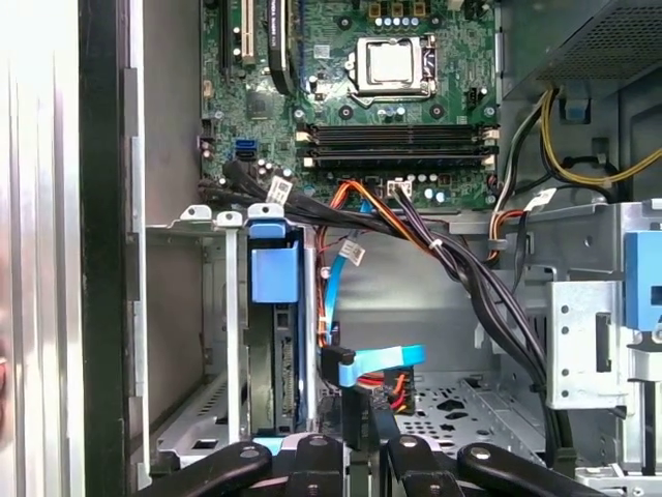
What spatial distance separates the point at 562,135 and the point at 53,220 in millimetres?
450

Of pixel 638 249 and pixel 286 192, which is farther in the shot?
pixel 286 192

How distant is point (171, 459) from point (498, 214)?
0.905ft

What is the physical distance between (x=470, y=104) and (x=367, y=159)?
10.0cm

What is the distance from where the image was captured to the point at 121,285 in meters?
0.18

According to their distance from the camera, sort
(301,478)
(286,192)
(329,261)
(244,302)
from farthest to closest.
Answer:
1. (329,261)
2. (286,192)
3. (244,302)
4. (301,478)

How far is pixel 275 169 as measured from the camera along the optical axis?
1.105 ft

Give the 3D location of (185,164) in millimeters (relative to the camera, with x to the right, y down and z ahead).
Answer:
(-107, -66, 301)

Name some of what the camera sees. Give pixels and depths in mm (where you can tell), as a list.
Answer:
- disk (274, 373): 206 mm
- wires (333, 285)

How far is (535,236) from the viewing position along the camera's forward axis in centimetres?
27.5

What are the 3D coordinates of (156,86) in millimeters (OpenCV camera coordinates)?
(-108, -103, 251)

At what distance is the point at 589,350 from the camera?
192mm

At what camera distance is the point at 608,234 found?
0.20 m

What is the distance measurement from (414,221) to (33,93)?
350 mm

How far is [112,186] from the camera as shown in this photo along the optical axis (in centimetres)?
18.2

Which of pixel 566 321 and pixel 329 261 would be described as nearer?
pixel 566 321

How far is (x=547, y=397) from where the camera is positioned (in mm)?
197

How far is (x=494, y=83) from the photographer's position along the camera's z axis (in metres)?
0.34
